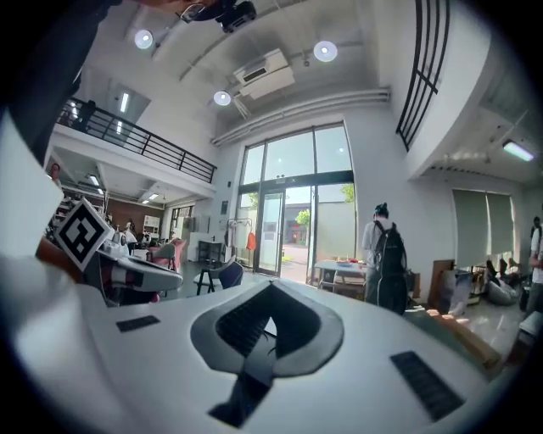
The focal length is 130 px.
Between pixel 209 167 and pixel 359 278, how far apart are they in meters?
5.840

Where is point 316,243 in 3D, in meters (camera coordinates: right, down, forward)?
(1.083, 0.659, 3.028)

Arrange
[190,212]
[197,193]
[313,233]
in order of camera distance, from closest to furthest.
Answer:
[313,233] < [197,193] < [190,212]

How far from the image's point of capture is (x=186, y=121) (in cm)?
357.8

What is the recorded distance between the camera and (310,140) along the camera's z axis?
354.9cm

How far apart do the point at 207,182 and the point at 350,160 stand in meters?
4.988

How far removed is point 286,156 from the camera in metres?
3.873

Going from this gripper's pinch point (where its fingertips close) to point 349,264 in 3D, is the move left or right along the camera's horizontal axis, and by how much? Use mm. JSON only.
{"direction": "right", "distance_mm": 1248}

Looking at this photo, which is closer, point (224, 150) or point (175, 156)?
point (175, 156)

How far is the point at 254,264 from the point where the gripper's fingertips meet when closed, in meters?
3.837

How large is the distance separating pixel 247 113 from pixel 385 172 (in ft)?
16.659

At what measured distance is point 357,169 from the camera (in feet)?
8.491

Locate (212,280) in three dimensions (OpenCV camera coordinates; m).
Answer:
(-0.761, 0.806, 1.422)

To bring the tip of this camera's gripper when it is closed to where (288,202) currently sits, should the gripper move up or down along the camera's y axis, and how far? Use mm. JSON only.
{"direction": "up", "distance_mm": 484}

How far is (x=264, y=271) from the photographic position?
3.570 meters

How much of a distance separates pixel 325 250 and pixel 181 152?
5512mm

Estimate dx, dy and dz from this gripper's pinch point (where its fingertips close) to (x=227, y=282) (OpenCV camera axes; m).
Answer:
(-0.424, 0.574, 0.997)

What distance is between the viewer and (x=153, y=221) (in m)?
5.931

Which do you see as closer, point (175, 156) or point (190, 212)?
point (175, 156)

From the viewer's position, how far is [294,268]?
3.236 m

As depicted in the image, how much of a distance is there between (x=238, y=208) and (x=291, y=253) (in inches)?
92.94

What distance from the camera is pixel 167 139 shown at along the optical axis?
10.348 feet

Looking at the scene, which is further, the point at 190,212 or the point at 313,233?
the point at 190,212

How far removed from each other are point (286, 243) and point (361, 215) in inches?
79.38

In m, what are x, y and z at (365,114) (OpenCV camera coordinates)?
(2.630, -2.948, 2.567)

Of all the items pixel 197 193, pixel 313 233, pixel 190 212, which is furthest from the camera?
pixel 190 212

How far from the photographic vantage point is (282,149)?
4017mm
